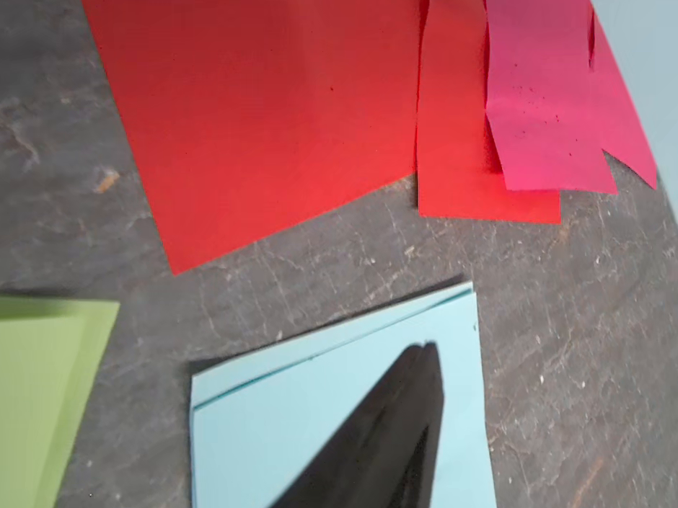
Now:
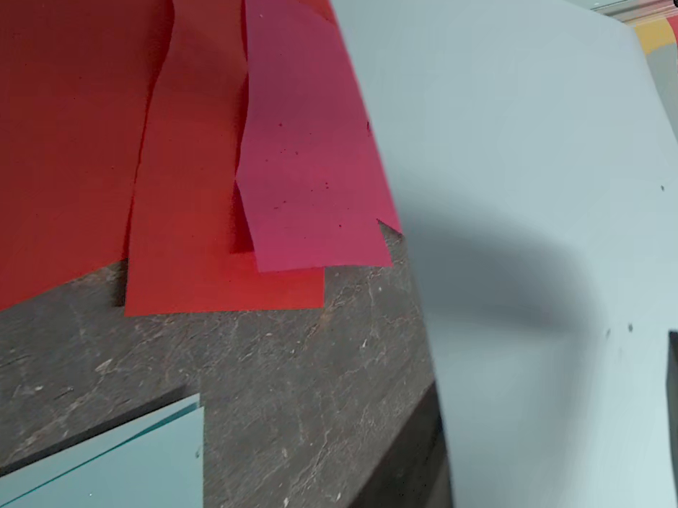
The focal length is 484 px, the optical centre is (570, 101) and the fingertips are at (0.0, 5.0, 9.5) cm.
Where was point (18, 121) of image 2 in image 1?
[341, 68]
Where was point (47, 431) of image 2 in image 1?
[380, 291]
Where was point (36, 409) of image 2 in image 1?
[373, 275]
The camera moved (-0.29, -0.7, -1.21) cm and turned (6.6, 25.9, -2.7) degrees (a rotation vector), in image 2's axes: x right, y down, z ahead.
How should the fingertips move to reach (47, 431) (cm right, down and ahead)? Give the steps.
Same point in image 1: (380, 291)
Lens distortion: small, but non-square pixels can throw off triangulation
Depth ≈ 19.4 cm
Right of the camera ≈ -21.1 cm
Down from the camera ≈ 12.4 cm
Offset = (right, down, depth) − fingertips = (-21.1, 12.4, 19.4) − (0.0, 5.0, 9.5) = (-21.1, 7.4, 9.9) cm
Between the fingers? no
